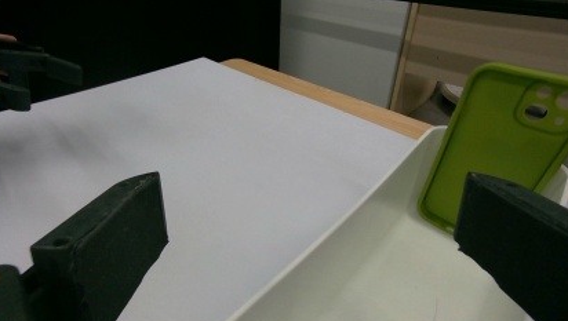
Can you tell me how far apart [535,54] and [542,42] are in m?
0.043

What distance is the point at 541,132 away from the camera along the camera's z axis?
21.1 cm

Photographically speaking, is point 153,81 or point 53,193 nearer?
point 53,193

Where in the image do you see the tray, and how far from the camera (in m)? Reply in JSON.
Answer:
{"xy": [335, 236], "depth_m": 0.175}

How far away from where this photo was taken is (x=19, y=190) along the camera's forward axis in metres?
0.335

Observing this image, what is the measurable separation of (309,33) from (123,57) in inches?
37.28

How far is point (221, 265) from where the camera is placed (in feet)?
0.843

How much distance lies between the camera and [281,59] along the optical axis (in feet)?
5.996

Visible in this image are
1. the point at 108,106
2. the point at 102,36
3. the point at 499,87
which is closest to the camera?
the point at 499,87

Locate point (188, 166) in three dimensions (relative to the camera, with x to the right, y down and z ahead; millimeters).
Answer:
(-119, 7, 372)

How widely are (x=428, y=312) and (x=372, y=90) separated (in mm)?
1457

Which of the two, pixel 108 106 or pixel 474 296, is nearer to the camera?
pixel 474 296

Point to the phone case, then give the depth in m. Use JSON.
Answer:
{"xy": [497, 138], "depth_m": 0.230}

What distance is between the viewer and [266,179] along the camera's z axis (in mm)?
350

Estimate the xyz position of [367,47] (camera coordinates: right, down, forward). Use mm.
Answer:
(406, -550, 1459)

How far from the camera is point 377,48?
143.3cm

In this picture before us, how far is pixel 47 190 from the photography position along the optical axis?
0.335 metres

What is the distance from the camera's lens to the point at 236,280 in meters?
0.245

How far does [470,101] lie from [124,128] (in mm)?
439
